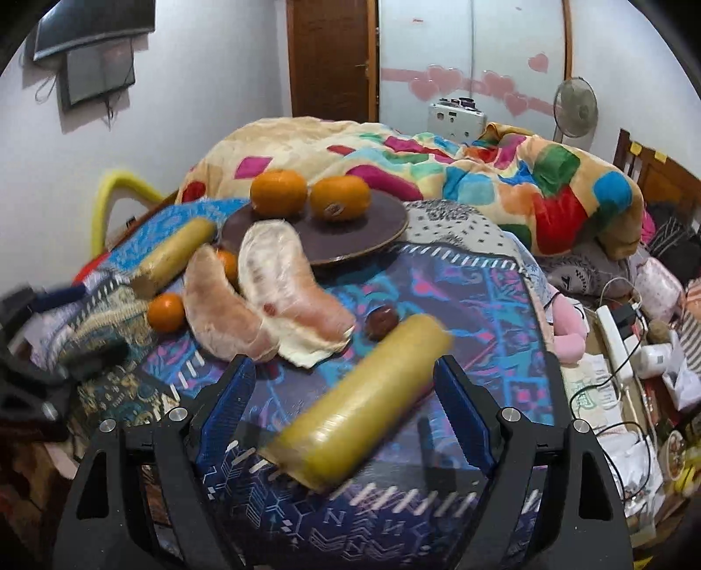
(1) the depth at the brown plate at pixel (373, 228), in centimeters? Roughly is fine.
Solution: About 27 centimeters
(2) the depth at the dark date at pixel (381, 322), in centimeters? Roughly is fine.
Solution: About 17 centimeters
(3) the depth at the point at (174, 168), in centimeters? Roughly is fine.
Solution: About 124 centimeters
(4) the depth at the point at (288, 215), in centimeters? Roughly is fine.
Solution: About 29 centimeters
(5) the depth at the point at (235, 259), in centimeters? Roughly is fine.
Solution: About 20 centimeters
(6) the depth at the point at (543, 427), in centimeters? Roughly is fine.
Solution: About 6 centimeters
